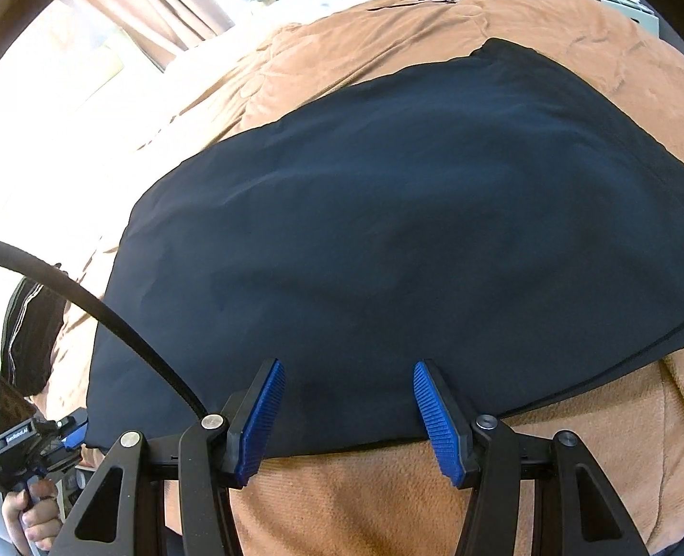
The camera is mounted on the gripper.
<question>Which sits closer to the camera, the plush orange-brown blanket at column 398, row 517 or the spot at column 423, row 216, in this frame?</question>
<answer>plush orange-brown blanket</answer>
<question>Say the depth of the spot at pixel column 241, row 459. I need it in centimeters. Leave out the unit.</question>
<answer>6.3</answer>
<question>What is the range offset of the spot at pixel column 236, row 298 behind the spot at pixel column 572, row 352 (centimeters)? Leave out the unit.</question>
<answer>6.7</answer>
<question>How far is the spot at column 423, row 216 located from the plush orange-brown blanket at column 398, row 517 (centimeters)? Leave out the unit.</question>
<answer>13.1</answer>
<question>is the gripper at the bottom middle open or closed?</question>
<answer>it's open, with a wide gap between its two fingers.</answer>
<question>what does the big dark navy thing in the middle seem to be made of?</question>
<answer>it looks like it's made of a smooth woven fabric.</answer>
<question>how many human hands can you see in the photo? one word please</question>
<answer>one</answer>
